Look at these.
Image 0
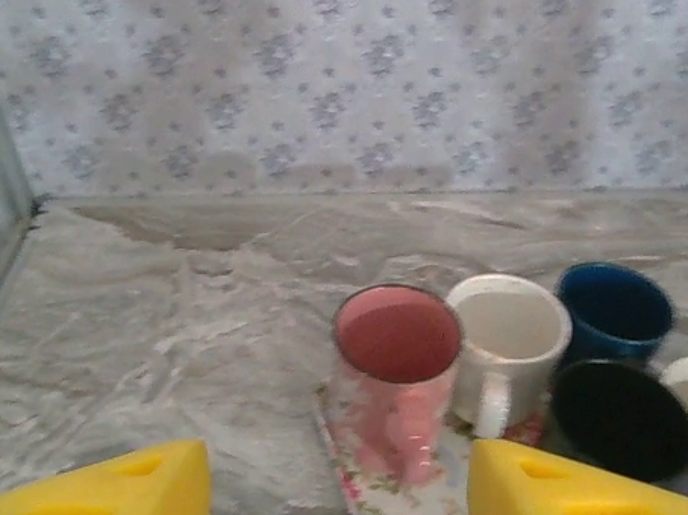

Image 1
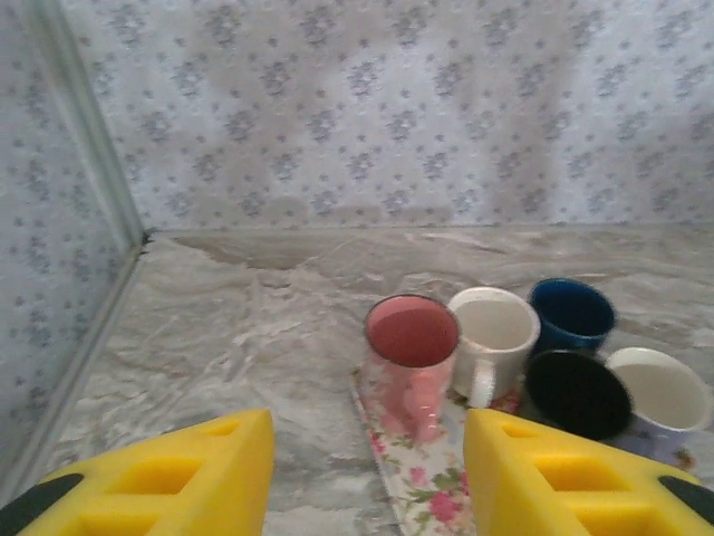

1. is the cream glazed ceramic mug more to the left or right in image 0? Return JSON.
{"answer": "right"}
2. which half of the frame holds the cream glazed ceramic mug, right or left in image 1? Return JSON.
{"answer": "right"}
